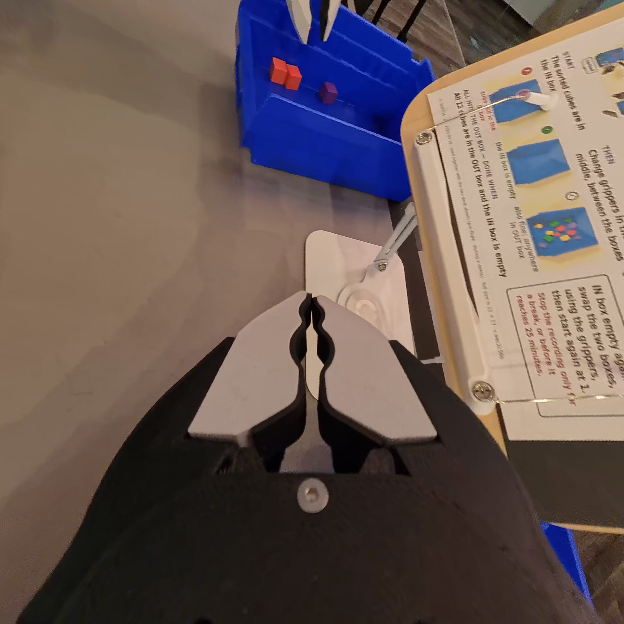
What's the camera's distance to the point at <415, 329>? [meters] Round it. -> about 0.39 m
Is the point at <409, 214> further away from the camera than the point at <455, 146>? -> yes
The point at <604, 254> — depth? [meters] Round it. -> about 0.16 m
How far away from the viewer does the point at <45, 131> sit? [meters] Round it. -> about 0.25 m
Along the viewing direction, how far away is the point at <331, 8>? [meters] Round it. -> about 0.28 m
